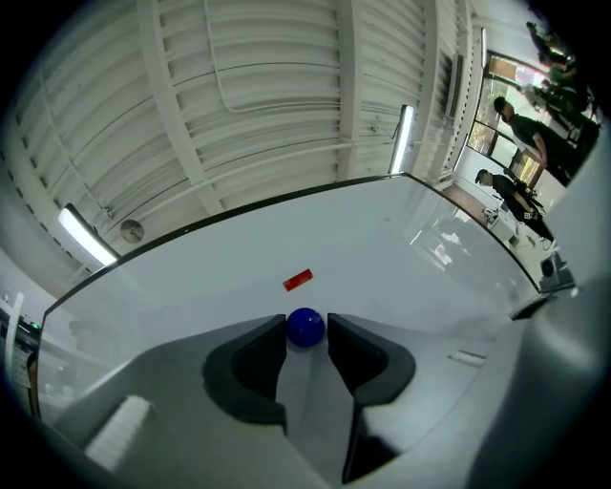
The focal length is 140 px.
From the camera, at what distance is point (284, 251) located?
0.513 ft

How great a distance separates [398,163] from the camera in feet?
4.847

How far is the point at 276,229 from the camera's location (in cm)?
17.9

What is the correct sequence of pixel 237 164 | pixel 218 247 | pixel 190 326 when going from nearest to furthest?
1. pixel 190 326
2. pixel 218 247
3. pixel 237 164

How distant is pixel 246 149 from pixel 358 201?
125.1 centimetres

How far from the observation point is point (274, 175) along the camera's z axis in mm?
1319

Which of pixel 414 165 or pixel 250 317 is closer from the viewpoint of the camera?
pixel 250 317

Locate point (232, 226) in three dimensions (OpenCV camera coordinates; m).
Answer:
(-0.098, -0.023, 0.182)

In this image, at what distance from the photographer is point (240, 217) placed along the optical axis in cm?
19.4

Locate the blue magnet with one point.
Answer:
(305, 326)

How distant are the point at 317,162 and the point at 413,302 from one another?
5.352 ft

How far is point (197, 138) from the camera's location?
77.8 centimetres

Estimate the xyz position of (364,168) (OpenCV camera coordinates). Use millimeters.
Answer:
(818, -1049, 1781)

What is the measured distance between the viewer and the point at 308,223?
0.577 feet

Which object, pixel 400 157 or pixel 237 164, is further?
pixel 400 157

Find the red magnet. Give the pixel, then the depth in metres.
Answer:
(297,280), 0.133 metres

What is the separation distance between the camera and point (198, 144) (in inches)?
32.04

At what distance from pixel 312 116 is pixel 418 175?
2980mm

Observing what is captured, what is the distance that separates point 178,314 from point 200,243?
0.300ft
